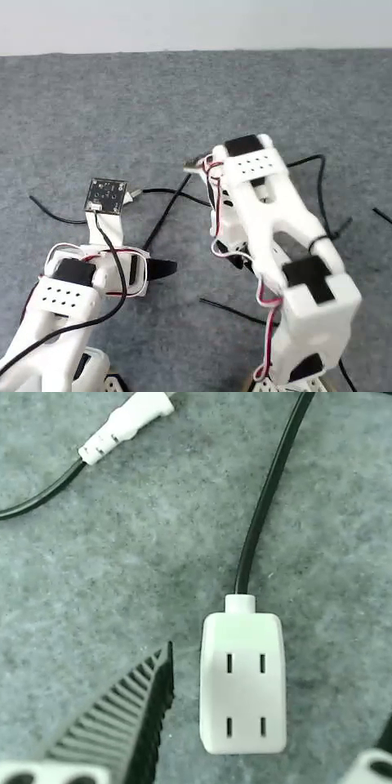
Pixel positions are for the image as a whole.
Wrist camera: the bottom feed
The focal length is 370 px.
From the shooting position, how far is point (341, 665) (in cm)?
15.0

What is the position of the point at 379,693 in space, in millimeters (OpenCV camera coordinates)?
(75, 43, 151)

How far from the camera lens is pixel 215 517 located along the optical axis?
147 mm

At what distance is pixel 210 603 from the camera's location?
151 mm

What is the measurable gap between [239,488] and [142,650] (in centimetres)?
7.6

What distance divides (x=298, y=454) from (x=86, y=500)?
0.278 feet

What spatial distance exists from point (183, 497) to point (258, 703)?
82 mm

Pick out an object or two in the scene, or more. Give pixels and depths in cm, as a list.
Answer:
- grey carpet [377, 540]: 14.4 cm
- white outlet block [242, 682]: 12.1 cm

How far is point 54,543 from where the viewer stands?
0.148 meters

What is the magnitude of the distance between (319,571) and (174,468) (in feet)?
0.230

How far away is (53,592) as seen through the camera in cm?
15.0

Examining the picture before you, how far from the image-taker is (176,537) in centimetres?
14.8

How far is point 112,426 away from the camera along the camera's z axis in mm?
140

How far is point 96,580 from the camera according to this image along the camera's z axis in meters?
0.150

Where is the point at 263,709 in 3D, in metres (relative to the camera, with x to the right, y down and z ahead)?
(0.022, 0.040, 0.121)
